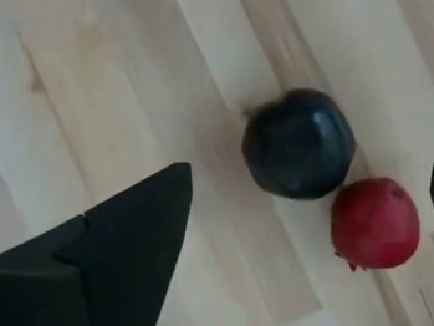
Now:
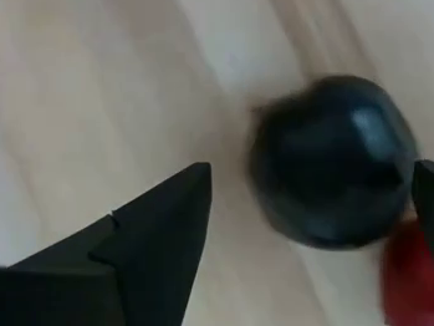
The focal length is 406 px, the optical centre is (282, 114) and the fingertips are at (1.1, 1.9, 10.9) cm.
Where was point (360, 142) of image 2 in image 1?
[316, 131]
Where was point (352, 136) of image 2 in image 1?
[311, 128]
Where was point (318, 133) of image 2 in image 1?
[289, 126]
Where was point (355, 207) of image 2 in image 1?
[313, 173]
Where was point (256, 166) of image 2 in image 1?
[247, 148]
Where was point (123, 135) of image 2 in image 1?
[151, 128]
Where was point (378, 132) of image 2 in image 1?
[327, 125]
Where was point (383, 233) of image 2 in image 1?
[331, 189]
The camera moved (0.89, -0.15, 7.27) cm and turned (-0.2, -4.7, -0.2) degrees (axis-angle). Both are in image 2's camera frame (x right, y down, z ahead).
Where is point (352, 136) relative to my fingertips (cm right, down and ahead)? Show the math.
Match in image 1: (311, 128)
Lens distortion: small, but there's too little parallax to triangulate reliably
Depth ~ 11.5 cm
Right of the camera = (x - centre x) * depth / focal length = (352 - 282) * 11.5 / 406 = 2.0 cm
Down from the camera = (y - centre y) * depth / focal length = (136 - 114) * 11.5 / 406 = 0.6 cm
Offset = (right, down, depth) - fingertips = (2.0, 0.6, 11.5) - (1.1, 1.9, 10.9) = (0.9, -1.3, 0.6) cm
If I closed now, would that point be between the fingertips? maybe
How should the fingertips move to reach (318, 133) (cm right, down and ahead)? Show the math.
Match in image 1: (289, 126)
Lens distortion: small
With the camera's turn undone = (289, 126) rotated by (0.2, 4.7, 0.2) degrees = (322, 125)
Disparity in y = 125 - 133 = -8 px, too small to triangulate
Depth ~ 11.7 cm
Right of the camera = (x - centre x) * depth / focal length = (318 - 282) * 11.7 / 406 = 1.0 cm
Down from the camera = (y - centre y) * depth / focal length = (133 - 114) * 11.7 / 406 = 0.5 cm
Offset = (right, down, depth) - fingertips = (1.0, 0.5, 11.7) - (1.1, 1.9, 10.9) = (-0.1, -1.4, 0.8) cm
If I closed now, would that point be between the fingertips? maybe
